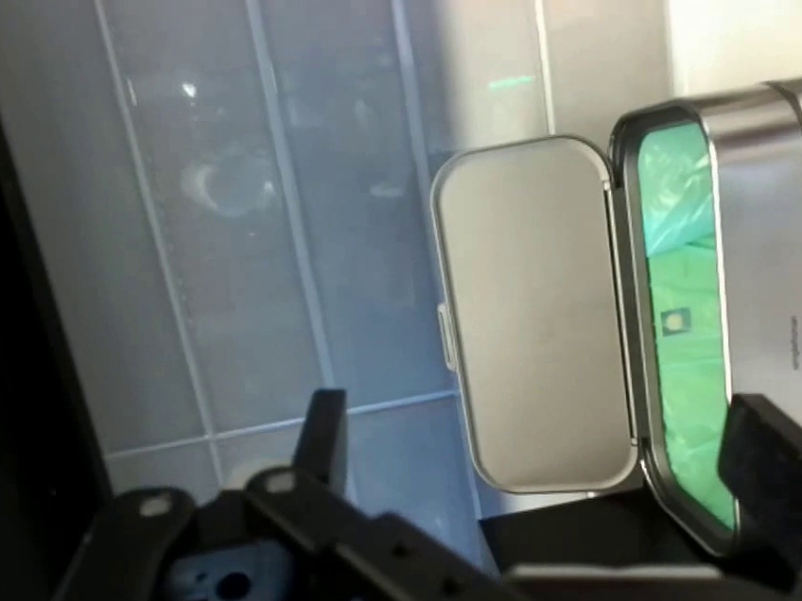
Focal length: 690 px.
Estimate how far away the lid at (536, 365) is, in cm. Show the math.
Real span ≈ 23.1 cm
Edge pixels: (515, 143), (548, 491)
Span in the image = √((548 - 515)² + (491 - 143)²) = 350 px
Distance = focal length × real span / span in the image = 690 × 23.1 / 350 = 45.5 cm
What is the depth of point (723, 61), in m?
0.533
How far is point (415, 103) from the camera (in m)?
0.524
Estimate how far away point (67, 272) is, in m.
0.526
